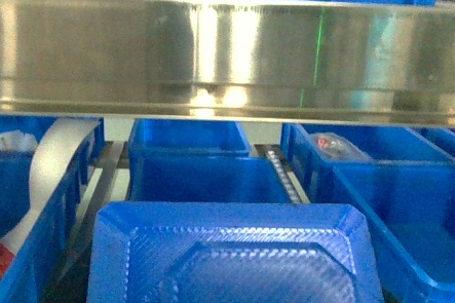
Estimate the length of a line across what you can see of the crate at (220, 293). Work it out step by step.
Real size ≈ 4.4 cm
Edge pixels: (88, 293), (380, 293)
Size in the image = 380 - 88 = 292 px
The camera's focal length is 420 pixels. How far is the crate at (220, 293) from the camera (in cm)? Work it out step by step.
Depth = focal length * real size / size in the image = 420 * 4.4 / 292 = 6.3 cm
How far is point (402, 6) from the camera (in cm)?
31.9
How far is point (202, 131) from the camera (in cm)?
140.5
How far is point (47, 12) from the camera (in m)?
0.314
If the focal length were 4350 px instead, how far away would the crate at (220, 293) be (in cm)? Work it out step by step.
Depth = focal length * real size / size in the image = 4350 * 4.4 / 292 = 65.5 cm
